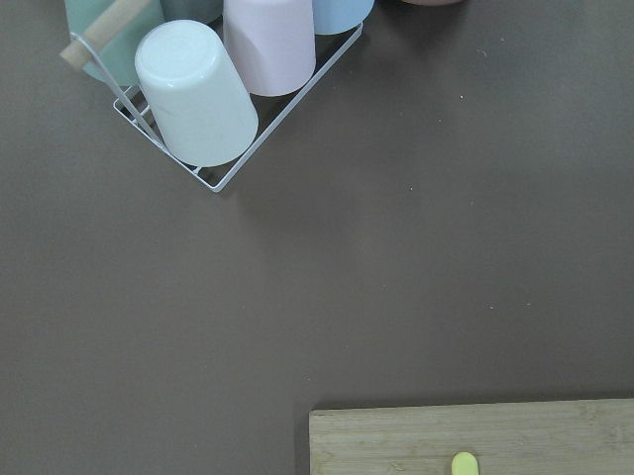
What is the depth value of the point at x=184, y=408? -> 41.0cm
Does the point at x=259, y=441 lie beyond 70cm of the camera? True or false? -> false
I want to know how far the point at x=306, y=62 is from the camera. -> 36.4cm
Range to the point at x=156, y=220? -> 43.9cm
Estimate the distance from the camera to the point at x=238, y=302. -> 42.7cm
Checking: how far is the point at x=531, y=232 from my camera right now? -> 44.5cm
